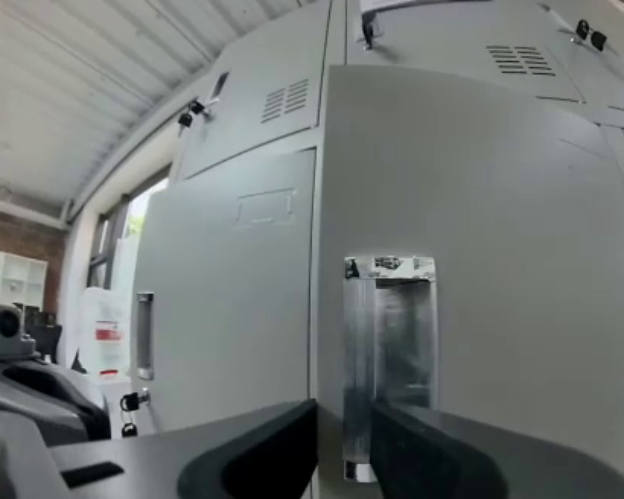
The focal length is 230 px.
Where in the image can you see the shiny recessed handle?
[390,352]

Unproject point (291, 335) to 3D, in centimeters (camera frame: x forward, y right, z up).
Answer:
(18.5, -1.8, -7.2)

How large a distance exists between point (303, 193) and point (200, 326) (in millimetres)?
169

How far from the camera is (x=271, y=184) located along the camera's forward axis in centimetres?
24.1

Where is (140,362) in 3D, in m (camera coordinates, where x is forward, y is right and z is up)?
(0.239, -0.221, -0.132)

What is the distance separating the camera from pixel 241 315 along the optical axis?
0.209 m

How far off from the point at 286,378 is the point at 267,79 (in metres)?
0.407

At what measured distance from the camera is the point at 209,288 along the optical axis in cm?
23.1

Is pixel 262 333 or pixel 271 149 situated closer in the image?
pixel 262 333

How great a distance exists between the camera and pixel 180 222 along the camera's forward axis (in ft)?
0.914

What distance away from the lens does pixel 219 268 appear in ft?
0.765

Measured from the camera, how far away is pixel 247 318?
205 mm

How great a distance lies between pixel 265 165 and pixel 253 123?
0.095m

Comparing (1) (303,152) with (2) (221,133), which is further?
(2) (221,133)

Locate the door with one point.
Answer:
(516, 276)

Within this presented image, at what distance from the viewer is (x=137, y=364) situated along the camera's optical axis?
24.0cm

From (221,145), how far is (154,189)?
2.411 metres

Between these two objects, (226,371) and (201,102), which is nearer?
(226,371)

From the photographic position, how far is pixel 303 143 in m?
0.244
